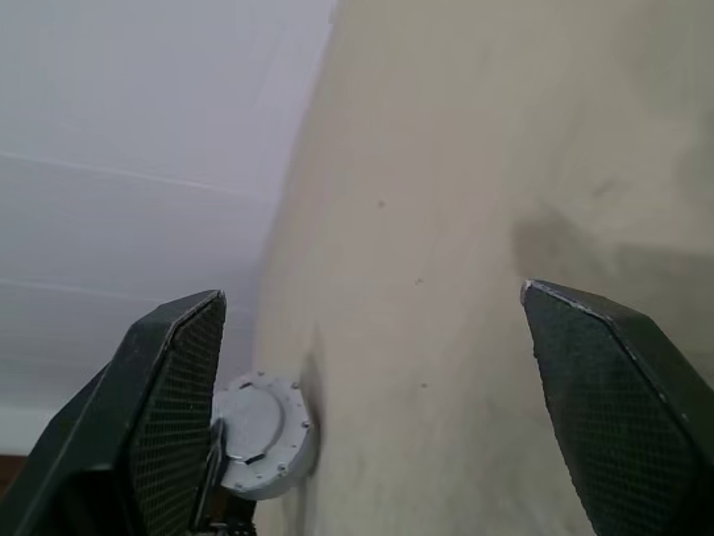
Looking at this photo, is point [555, 358] farther from the camera than point [82, 427]? (Y/N)
Y
Which is nearer to the camera, would you say: point [648, 526] or point [247, 410]?
point [648, 526]
closest to cam between point [140, 519] and point [544, 219]?
point [140, 519]
